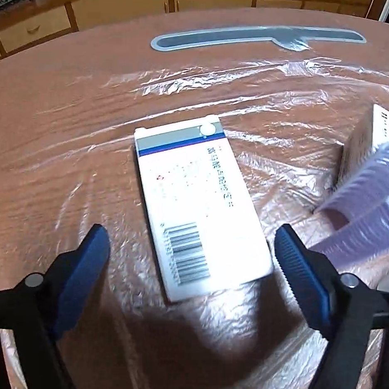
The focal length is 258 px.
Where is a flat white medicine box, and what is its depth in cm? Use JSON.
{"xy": [199, 207], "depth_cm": 12.2}
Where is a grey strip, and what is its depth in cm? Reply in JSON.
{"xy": [255, 36], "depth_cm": 22.7}
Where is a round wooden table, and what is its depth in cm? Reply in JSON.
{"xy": [46, 125], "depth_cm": 16.8}
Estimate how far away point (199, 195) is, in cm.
12.5
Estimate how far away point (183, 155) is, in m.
0.137
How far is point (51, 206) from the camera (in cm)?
13.7
